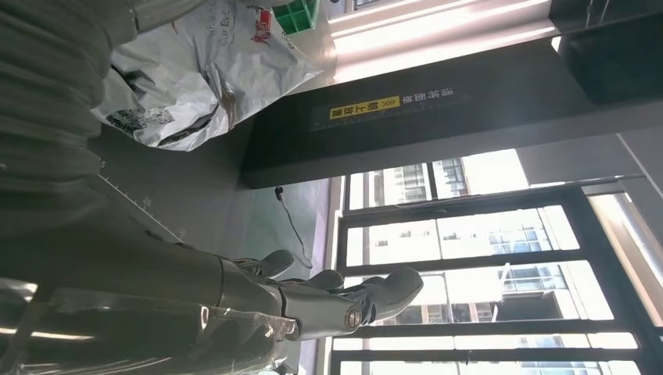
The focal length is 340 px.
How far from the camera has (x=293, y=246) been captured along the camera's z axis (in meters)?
0.709

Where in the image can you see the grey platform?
[180, 194]

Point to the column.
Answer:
(437, 118)

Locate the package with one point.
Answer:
[203, 74]
